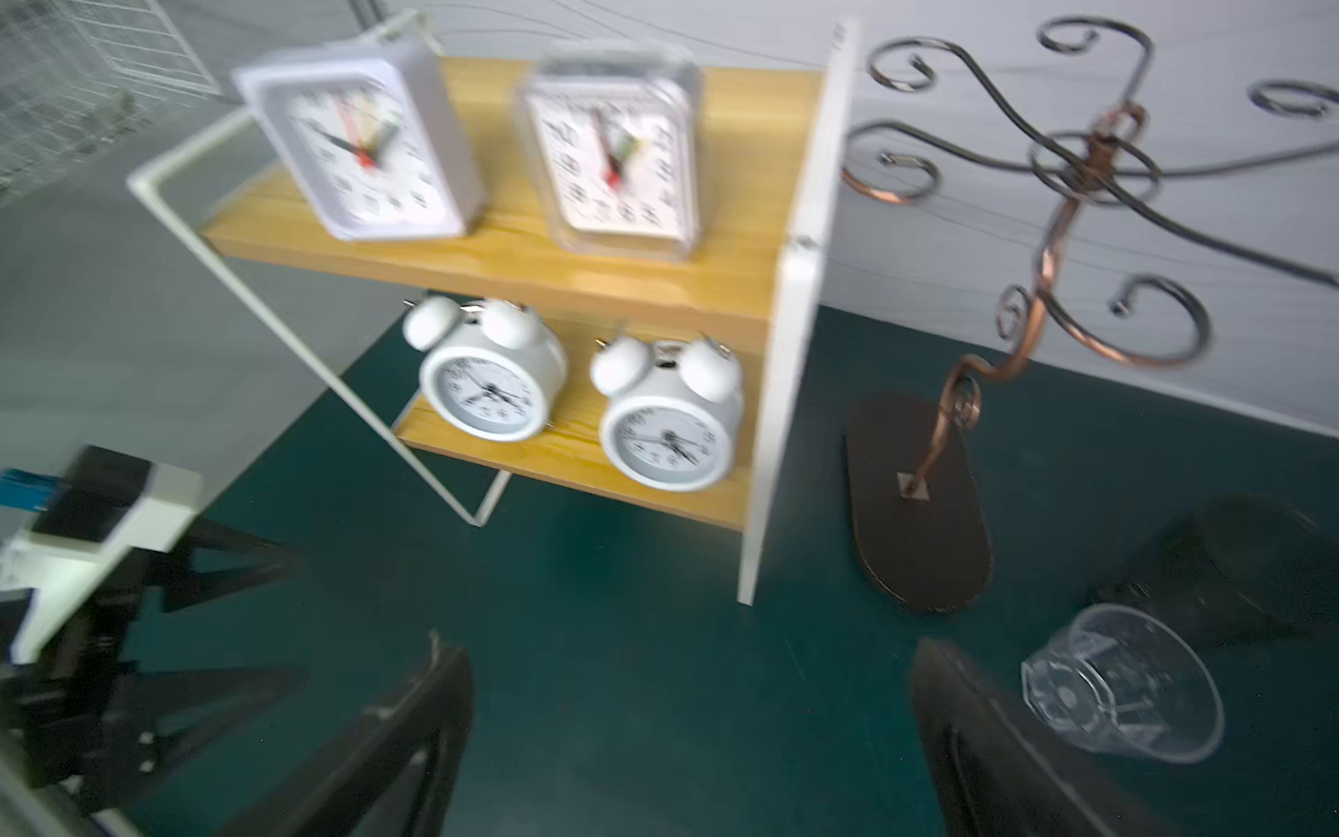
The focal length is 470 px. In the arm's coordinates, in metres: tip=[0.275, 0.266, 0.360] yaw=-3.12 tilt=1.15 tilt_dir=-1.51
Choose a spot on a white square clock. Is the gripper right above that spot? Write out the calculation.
White square clock: at (351, 106)
Going straight down, the gripper lands at: (716, 788)
Offset right in the picture: about -0.121 m
Offset up in the picture: about 0.164 m
Picture right, in the arm's axes = (cos(yaw), sin(yaw)) = (cos(-3.12), sin(-3.12)) = (-1.000, -0.022)
Picture up, in the arm's axes = (-sin(yaw), cos(yaw)) = (0.022, -1.000)
Move = offset right * picture right + offset up * picture up = -0.121 * (-1.000, -0.022) + 0.164 * (0.022, -1.000) = (0.125, -0.161) m
New position = tip + move = (0.275, 0.266) + (0.125, -0.161) = (0.400, 0.105) m
Distance to move = sqrt(0.125^2 + (-0.161)^2) = 0.204 m
Lined up (within 0.02 m)? 0.204 >= 0.02, so no
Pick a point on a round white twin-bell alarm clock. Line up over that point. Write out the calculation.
Round white twin-bell alarm clock: at (495, 364)
Going straight down, the gripper lands at: (716, 788)
Offset right in the picture: about -0.129 m
Offset up in the picture: about 0.188 m
Picture right, in the arm's axes = (cos(yaw), sin(yaw)) = (cos(-3.12), sin(-3.12)) = (-1.000, -0.022)
Picture up, in the arm's axes = (-sin(yaw), cos(yaw)) = (0.022, -1.000)
Move = offset right * picture right + offset up * picture up = -0.129 * (-1.000, -0.022) + 0.188 * (0.022, -1.000) = (0.133, -0.185) m
New position = tip + move = (0.275, 0.266) + (0.133, -0.185) = (0.408, 0.081) m
Distance to move = sqrt(0.133^2 + (-0.185)^2) = 0.228 m
Already lined up (within 0.02 m)? 0.228 >= 0.02, so no
